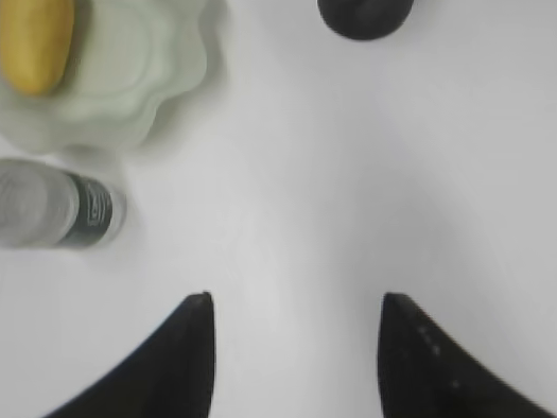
Is the mango seen at (x=35, y=21) more distant from the camera than 20 inches? True or false? False.
What distance is the point at (x=136, y=191) from the camera at? [inches] Tell me briefly. The point at (x=136, y=191) sits about 16.7 inches away.
Range to the point at (x=50, y=9)? [inches] Tell me briefly. It's roughly 15.7 inches from the lens.
quick q: the point at (x=119, y=141) under 20 inches from the cam? True or false? True.
In the actual world, the point at (x=146, y=196) is how far from the mango seen at (x=35, y=21)? [inches] Tell me briefly. About 6.0 inches.
